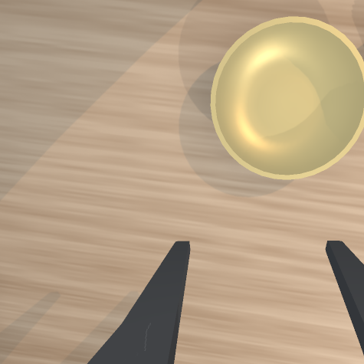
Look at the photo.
The off-center distance of the bowl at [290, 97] from the gripper centerline is 29 millimetres to the right.
The bowl lies ahead of the gripper tips, along the gripper axis, by 109 millimetres.
To bring the jaws onto the bowl vertically in the wrist view, the gripper should travel 23 millimetres up.
